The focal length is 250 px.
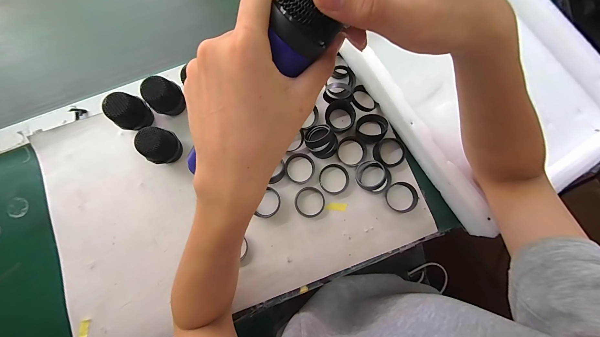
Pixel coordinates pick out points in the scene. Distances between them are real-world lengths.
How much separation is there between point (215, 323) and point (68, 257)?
258 mm

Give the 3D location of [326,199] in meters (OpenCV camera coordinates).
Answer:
(0.038, 0.046, 0.371)

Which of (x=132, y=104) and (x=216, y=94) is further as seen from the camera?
(x=132, y=104)

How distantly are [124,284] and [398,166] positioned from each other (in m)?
0.426

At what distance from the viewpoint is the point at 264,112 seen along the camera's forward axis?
151mm

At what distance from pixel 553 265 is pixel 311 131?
0.296 meters

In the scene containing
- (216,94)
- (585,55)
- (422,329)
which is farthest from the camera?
(585,55)

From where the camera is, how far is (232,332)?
28.5 centimetres

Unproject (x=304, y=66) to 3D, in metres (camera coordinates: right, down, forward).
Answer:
(0.003, -0.068, 0.168)

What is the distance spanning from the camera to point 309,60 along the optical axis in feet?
0.554

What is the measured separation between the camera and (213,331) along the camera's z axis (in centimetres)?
26.2

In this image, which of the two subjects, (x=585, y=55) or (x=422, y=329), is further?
(x=585, y=55)

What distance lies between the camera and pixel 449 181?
13.12 inches

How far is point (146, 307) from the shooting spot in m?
0.347

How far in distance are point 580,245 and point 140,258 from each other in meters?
0.502

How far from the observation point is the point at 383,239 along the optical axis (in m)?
0.360

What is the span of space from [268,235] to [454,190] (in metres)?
0.261

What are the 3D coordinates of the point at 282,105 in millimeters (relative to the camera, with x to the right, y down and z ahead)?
(-11, -39, 157)

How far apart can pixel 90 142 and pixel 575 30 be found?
72.6cm

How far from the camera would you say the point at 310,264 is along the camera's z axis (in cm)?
35.7

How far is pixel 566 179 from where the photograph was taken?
0.334m

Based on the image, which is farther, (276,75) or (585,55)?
(585,55)

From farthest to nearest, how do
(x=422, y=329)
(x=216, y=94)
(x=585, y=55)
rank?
(x=585, y=55)
(x=422, y=329)
(x=216, y=94)
